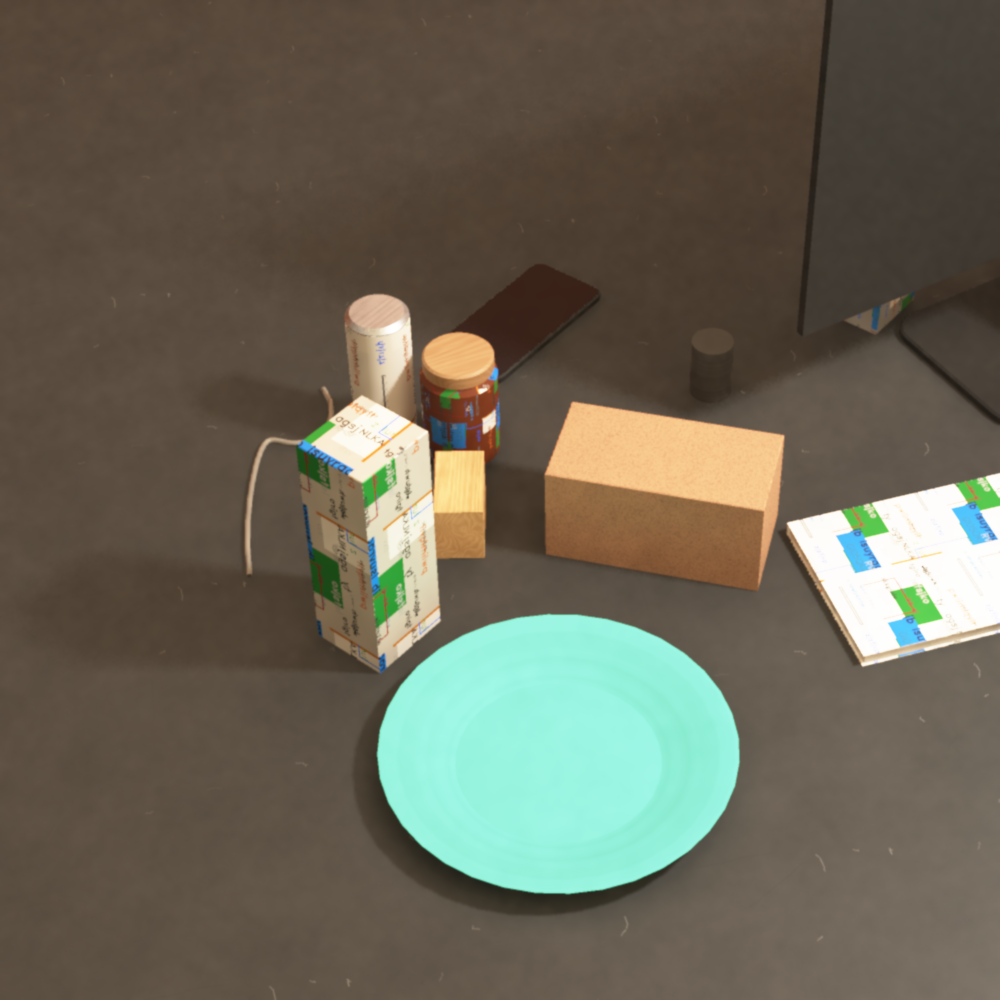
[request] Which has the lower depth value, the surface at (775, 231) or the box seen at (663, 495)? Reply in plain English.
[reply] It's the box seen at (663, 495).
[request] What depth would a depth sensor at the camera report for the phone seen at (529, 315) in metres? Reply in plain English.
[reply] Estimated at 1.96 m.
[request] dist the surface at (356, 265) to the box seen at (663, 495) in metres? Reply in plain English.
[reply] About 0.50 m, straight-line.
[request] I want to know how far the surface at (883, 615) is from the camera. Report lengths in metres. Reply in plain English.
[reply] I'd estimate 1.67 m.
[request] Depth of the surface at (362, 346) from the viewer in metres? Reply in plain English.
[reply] Roughly 1.76 m.
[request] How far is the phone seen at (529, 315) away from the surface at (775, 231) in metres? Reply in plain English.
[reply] That's roughly 0.27 m.
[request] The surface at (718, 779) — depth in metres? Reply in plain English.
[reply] Depth: 1.55 m.
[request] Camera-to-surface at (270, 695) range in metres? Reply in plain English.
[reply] Looks like 1.64 m.
